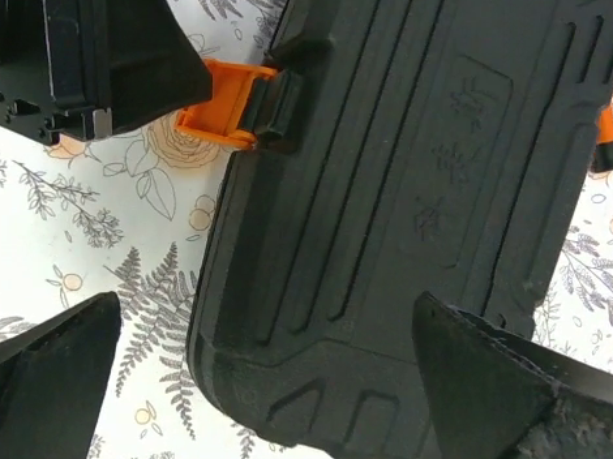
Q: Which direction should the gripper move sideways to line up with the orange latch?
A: left
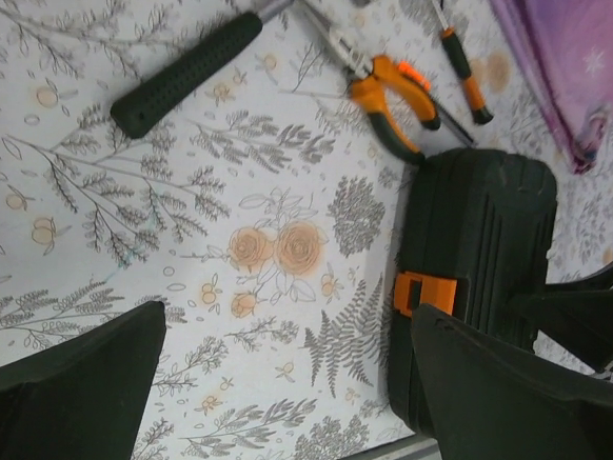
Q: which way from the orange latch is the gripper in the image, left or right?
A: left
